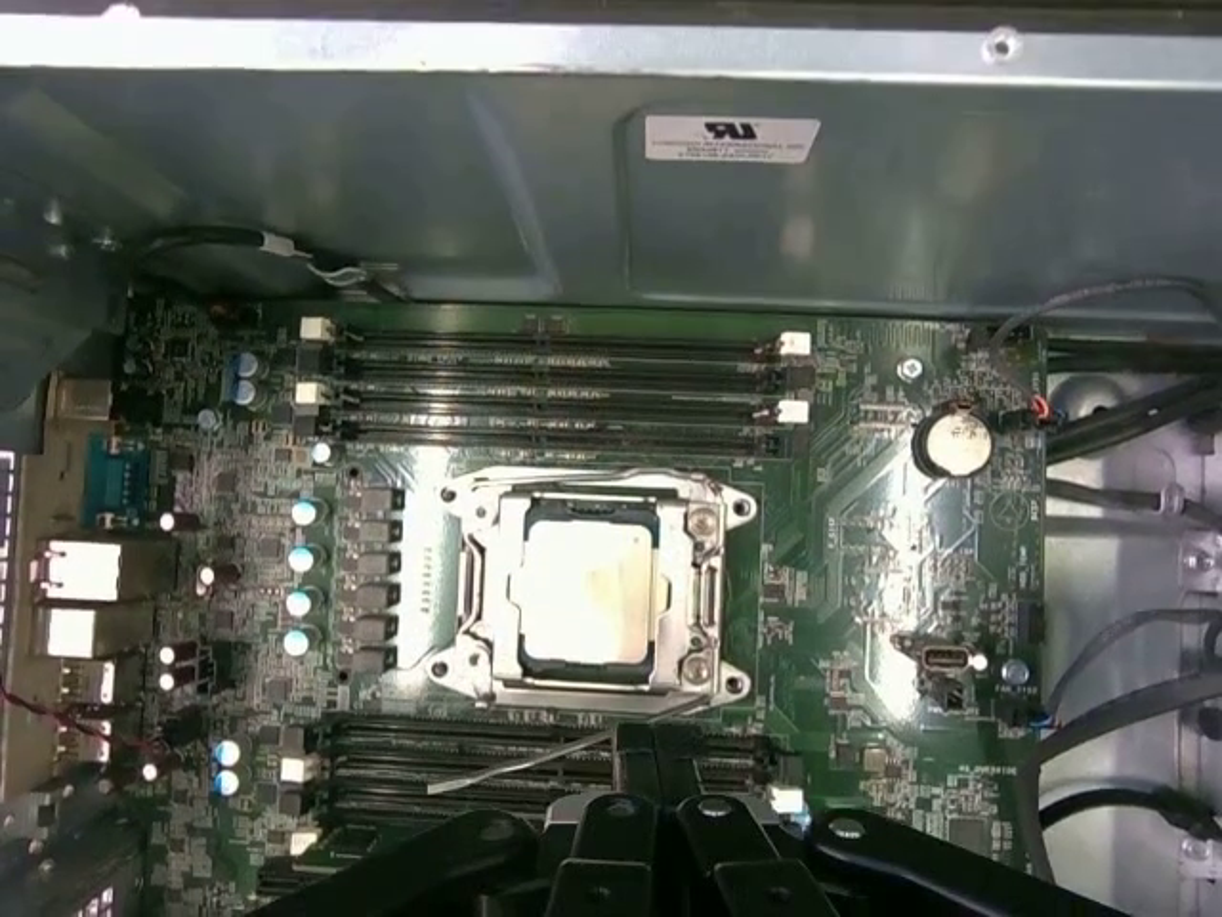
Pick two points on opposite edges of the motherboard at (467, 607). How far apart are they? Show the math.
Physical size ~ 28.9 cm
Opposite edges: (152, 605), (1040, 613)
Size in pixels = sqrt((1040 - 152)**2 + (613 - 605)**2) = 888 px
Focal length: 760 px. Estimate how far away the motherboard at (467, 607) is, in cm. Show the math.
Distance from the camera = focal length * physical size / size in pixels = 760 * 28.9 / 888 = 24.7 cm
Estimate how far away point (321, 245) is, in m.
0.216
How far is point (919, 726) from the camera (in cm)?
24.1
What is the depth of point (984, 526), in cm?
24.3
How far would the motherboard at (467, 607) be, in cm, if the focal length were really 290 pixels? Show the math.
Distance from the camera = focal length * physical size / size in pixels = 290 * 28.9 / 888 = 9.4 cm
